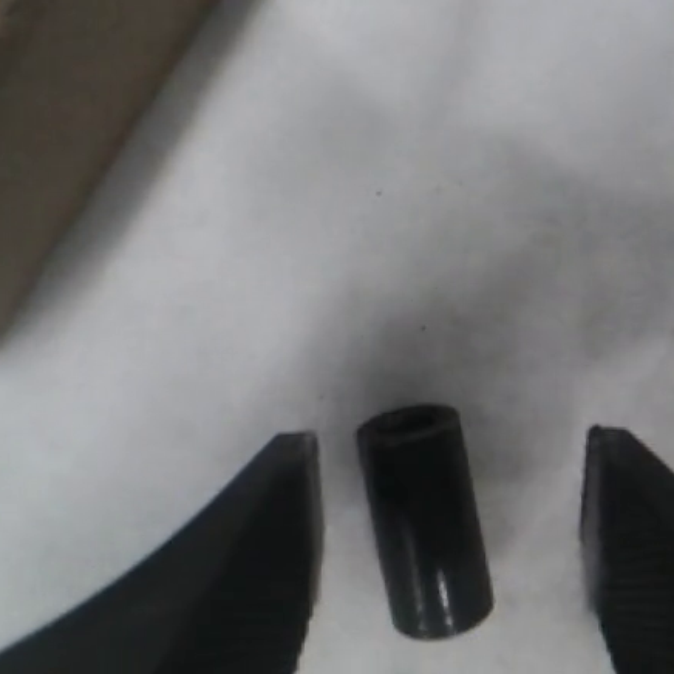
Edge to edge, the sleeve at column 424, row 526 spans 1.7 centimetres.
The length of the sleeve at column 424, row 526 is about 3.6 centimetres.
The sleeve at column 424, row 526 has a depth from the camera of 11.9 centimetres.
